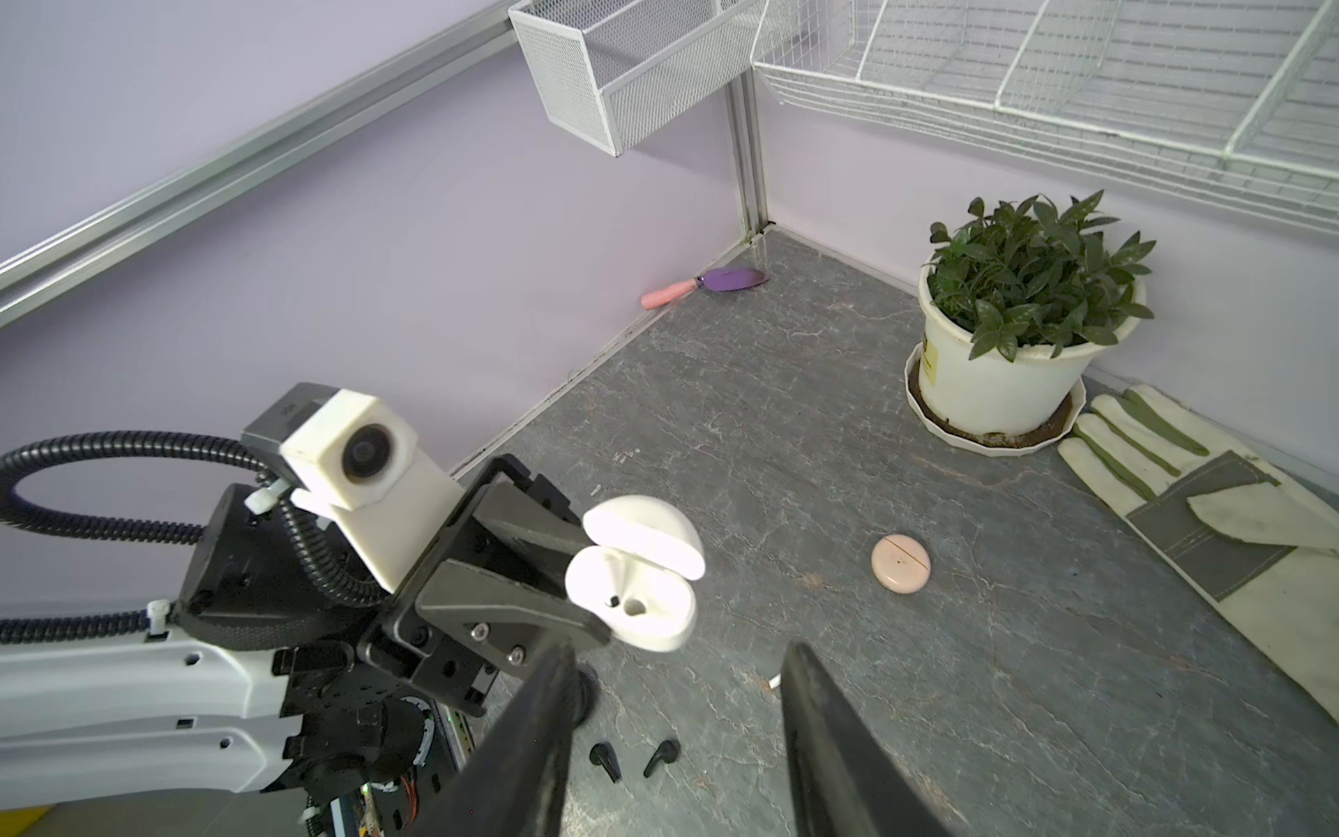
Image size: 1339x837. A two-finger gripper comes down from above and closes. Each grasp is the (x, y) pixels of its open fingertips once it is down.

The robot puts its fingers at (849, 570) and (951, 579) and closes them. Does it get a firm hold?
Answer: Yes

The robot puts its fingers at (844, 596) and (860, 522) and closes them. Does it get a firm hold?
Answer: No

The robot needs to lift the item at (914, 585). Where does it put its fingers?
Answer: [[861, 552], [939, 585]]

